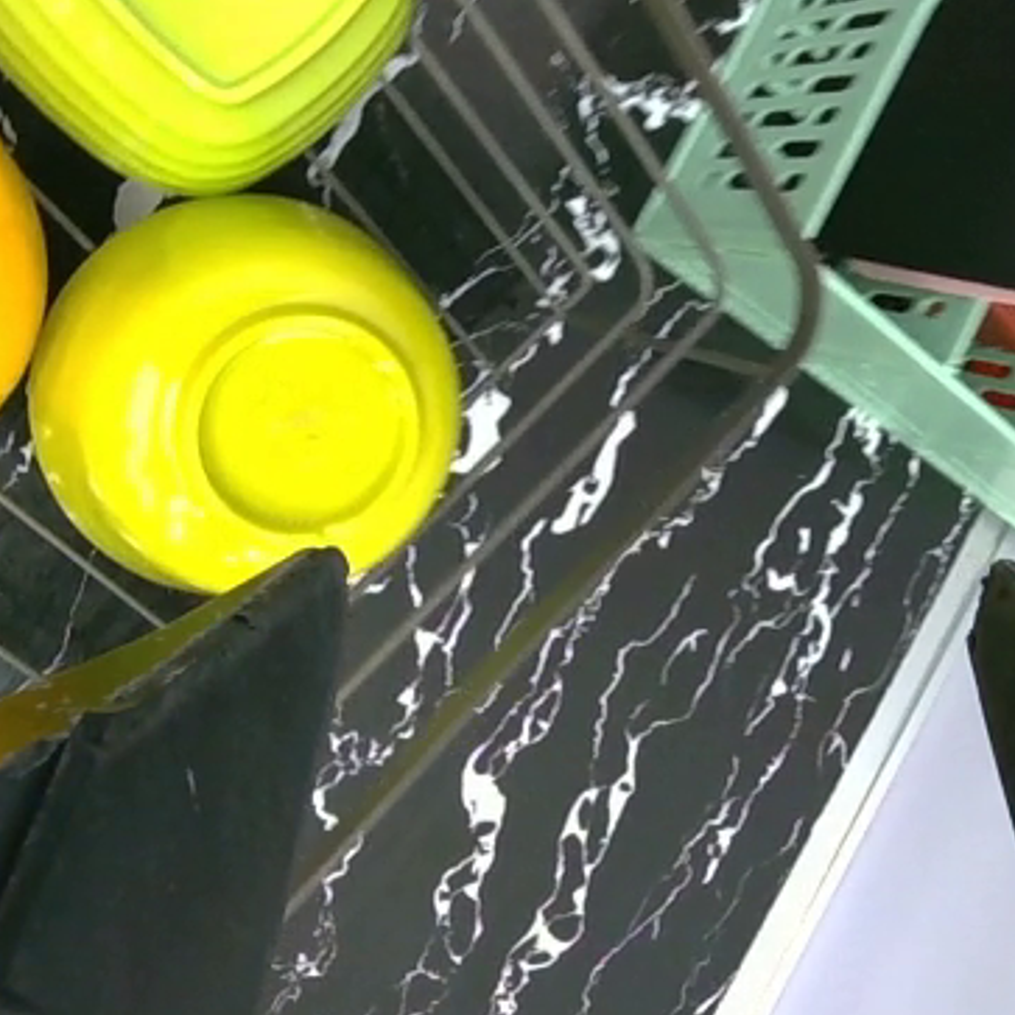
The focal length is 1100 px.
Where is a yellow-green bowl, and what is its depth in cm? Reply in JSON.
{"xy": [244, 378], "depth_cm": 25.9}
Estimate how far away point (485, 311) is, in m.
0.367
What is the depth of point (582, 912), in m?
0.446
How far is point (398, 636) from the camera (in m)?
0.373
